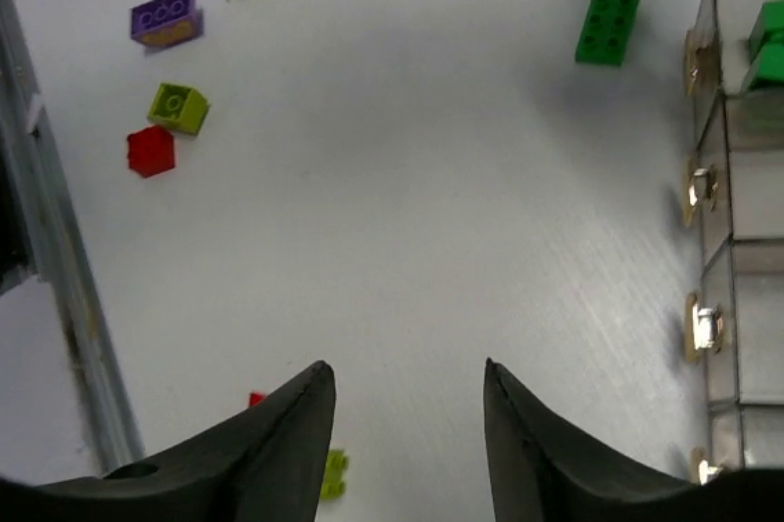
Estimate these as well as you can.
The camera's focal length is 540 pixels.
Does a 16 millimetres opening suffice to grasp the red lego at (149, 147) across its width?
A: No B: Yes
A

